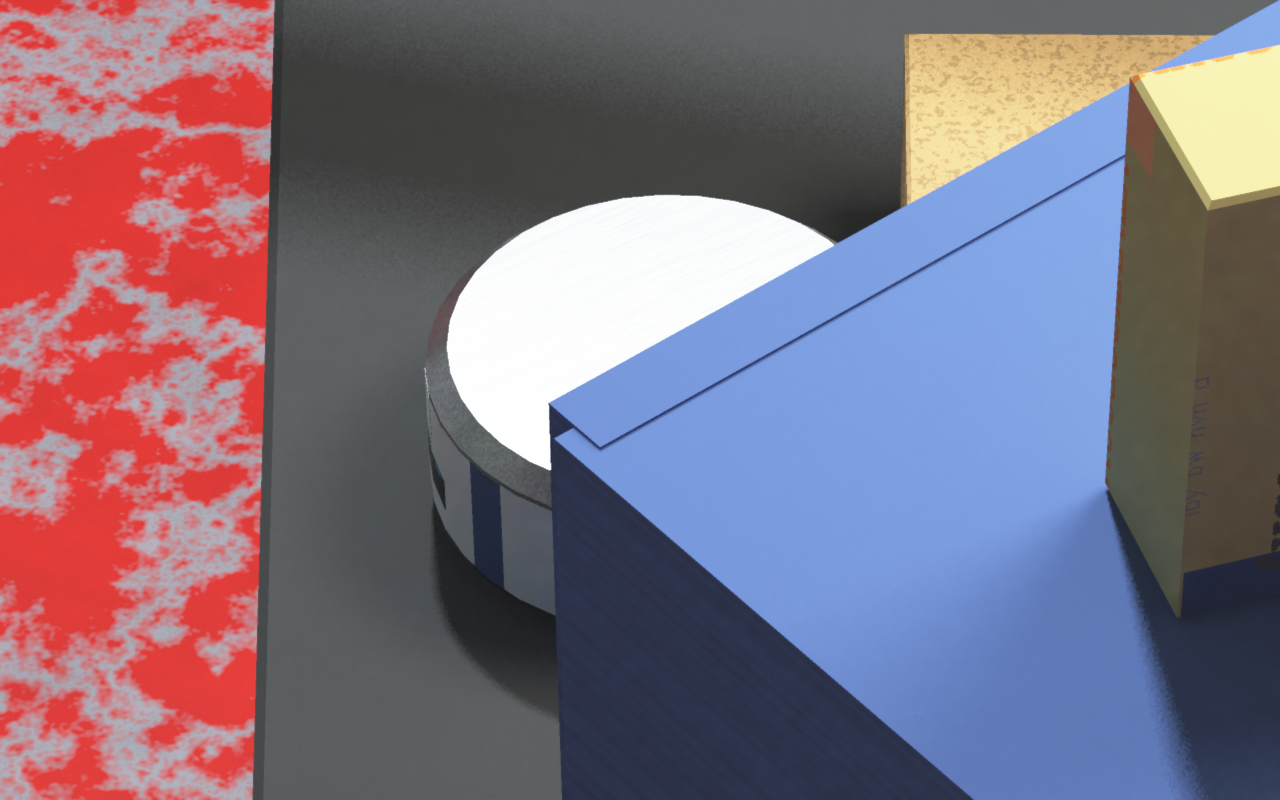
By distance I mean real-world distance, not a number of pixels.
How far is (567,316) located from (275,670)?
0.263 ft

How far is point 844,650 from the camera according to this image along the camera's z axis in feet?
2.355

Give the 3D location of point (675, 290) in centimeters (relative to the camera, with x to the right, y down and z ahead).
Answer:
(0.6, -1.9, 95.9)

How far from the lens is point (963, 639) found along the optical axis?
0.719 metres

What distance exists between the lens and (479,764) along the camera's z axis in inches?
36.43

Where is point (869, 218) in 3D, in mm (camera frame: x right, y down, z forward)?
(43, -34, 1027)

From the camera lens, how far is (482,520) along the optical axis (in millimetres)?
941

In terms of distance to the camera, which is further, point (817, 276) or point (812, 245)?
point (812, 245)

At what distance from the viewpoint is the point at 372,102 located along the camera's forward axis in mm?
1054

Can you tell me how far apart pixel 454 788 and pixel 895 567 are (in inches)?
8.17

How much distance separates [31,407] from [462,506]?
1.374 meters

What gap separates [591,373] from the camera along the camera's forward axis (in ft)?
3.095

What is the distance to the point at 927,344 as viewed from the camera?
0.761 m

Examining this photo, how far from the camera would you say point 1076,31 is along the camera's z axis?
1067 mm

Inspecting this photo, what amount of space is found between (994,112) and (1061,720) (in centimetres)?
29.0

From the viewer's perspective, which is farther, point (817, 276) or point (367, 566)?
point (367, 566)

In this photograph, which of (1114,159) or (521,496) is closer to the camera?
(1114,159)

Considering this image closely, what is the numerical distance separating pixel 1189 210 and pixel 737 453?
92 millimetres

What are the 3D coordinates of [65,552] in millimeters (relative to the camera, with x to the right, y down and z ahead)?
(-236, 63, 2236)

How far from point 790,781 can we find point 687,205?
0.832 ft

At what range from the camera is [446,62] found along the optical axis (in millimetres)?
1063
